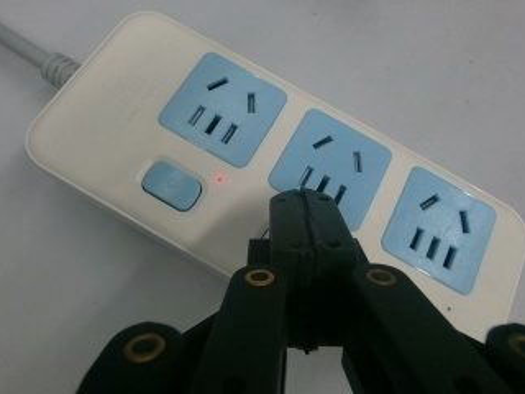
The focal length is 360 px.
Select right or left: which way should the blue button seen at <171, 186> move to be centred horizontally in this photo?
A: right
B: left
A
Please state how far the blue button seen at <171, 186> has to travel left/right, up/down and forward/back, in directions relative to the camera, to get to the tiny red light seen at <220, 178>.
0.6 in to the right; 0.1 in up; 0.1 in forward
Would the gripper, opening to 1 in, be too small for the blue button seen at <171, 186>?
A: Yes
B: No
B
